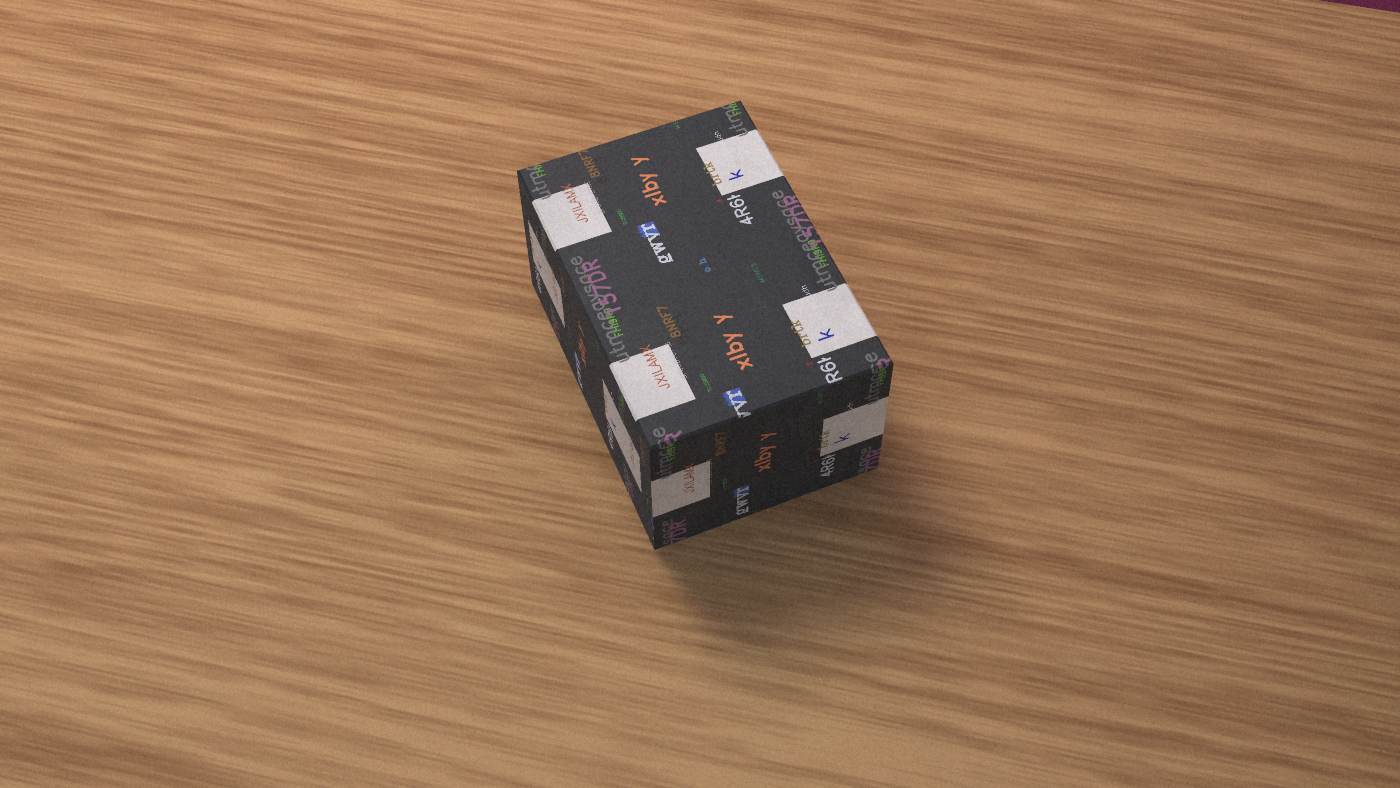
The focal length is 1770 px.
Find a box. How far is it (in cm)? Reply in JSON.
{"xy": [704, 322], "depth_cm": 54.3}
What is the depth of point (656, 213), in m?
0.57
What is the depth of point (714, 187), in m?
0.57
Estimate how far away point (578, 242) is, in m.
0.56
